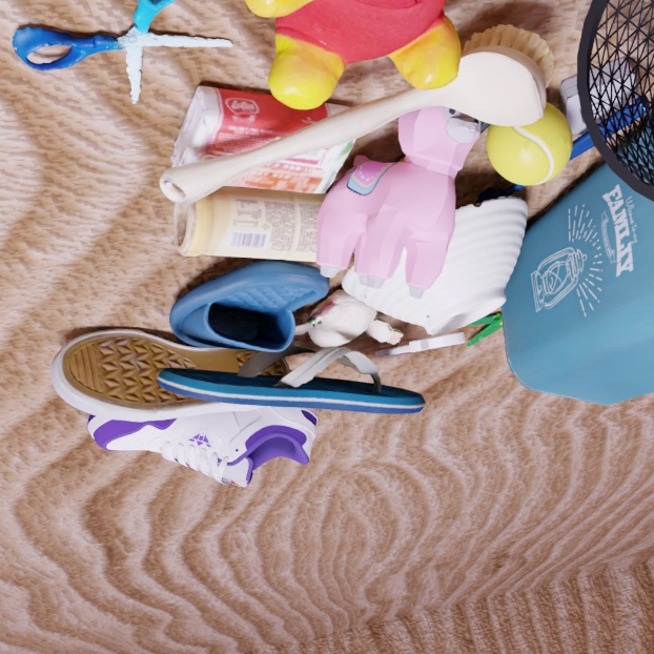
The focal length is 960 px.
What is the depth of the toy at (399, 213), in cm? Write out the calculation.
Edges: (419, 109), (371, 286)
Physical span parallel to the image plane ≈ 13.5 cm
Span in the image = √((419 - 371)² + (286 - 109)²) = 183 px
Distance = focal length × physical span / span in the image = 960 × 13.5 / 183 = 70.8 cm
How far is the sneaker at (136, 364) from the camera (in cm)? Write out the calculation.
Edges: (51, 362), (246, 361)
Physical span parallel to the image plane ≈ 19.0 cm
Span in the image = √((246 - 51)² + (362 - 361)²) = 195 px
Distance = focal length × physical span / span in the image = 960 × 19.0 / 195 = 93.5 cm
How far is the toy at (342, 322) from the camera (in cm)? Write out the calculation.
Edges: (321, 302), (395, 344)
Physical span parallel to the image plane ≈ 8.3 cm
Span in the image = √((395 - 321)² + (344 - 302)²) = 85 px
Distance = focal length × physical span / span in the image = 960 × 8.3 / 85 = 93.7 cm
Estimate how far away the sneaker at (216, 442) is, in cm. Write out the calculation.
Edges: (93, 439), (315, 430)
Physical span parallel to the image plane ≈ 24.1 cm
Span in the image = √((315 - 93)² + (439 - 430)²) = 222 px
Distance = focal length × physical span / span in the image = 960 × 24.1 / 222 = 104.2 cm
